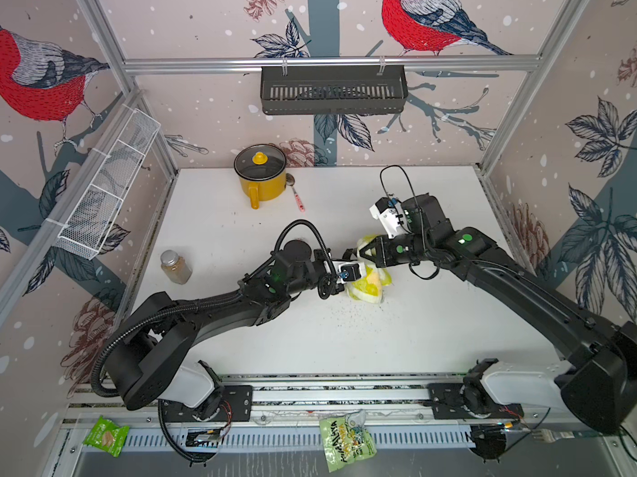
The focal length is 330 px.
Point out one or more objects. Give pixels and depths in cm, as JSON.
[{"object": "yellow pot with lid", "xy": [260, 169], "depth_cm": 110.4}, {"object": "black hanging wire basket", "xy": [334, 91], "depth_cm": 106.2}, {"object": "pink handled spoon", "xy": [290, 179], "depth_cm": 118.7}]
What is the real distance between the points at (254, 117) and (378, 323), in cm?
74.9
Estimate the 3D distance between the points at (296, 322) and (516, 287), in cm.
55.2
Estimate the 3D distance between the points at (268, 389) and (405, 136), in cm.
89.7
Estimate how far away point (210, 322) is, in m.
0.496
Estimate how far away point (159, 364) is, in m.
0.426
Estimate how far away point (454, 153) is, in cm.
122.5
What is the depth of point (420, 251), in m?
0.633
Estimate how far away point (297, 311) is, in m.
0.894
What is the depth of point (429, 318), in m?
0.889
